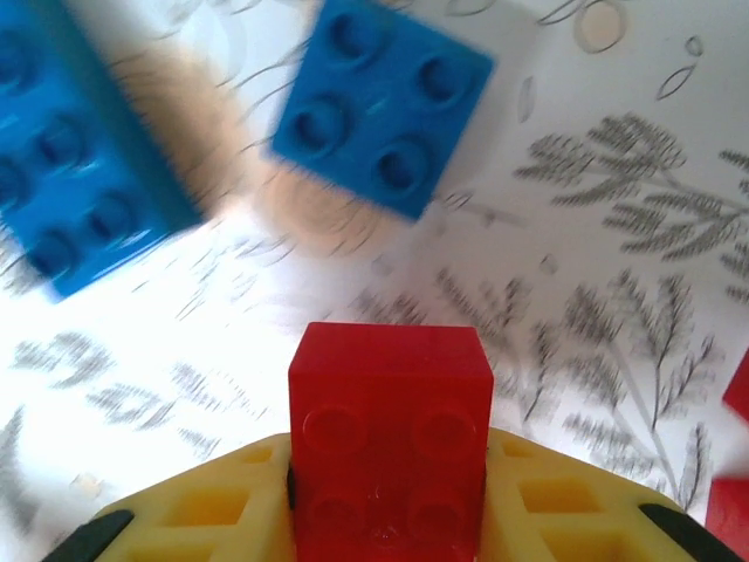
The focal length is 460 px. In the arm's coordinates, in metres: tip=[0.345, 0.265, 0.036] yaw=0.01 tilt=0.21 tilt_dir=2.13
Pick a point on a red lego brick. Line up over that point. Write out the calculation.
Red lego brick: pixel (391, 401)
Going straight down, the gripper lands at: (383, 454)
Gap right in the image ~ 0.002 m
Gap up in the image ~ 0.020 m
Image right, in the arm's axes = (cos(yaw), sin(yaw)) = (cos(0.01), sin(0.01)) = (1.000, 0.010)
Image up, in the arm's axes = (-sin(yaw), cos(yaw)) = (-0.010, 1.000)
Move = gap right * image right + gap up * image up = 0.002 * (1.000, 0.010) + 0.020 * (-0.010, 1.000) = (0.002, 0.020) m
Goal = tip + move = (0.345, 0.265) + (0.002, 0.020) = (0.347, 0.285) m
Distance to move = sqrt(0.002**2 + 0.020**2) = 0.02010 m
Already lined up (within 0.02 m)? 0.02010 >= 0.02, so no
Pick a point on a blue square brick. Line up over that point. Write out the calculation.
Blue square brick: pixel (383, 98)
Going straight down, the gripper lands at: (383, 454)
Gap right in the image ~ 0.000 m
Gap up in the image ~ 0.068 m
Image right, in the arm's axes = (cos(yaw), sin(yaw)) = (cos(0.01), sin(0.01)) = (1.000, 0.010)
Image up, in the arm's axes = (-sin(yaw), cos(yaw)) = (-0.010, 1.000)
Move = gap right * image right + gap up * image up = 0.000 * (1.000, 0.010) + 0.068 * (-0.010, 1.000) = (-0.001, 0.068) m
Goal = tip + move = (0.345, 0.265) + (-0.001, 0.068) = (0.344, 0.333) m
Distance to move = sqrt((-0.001)**2 + 0.068**2) = 0.068 m
Already lined up (within 0.02 m)? 0.068 >= 0.02, so no
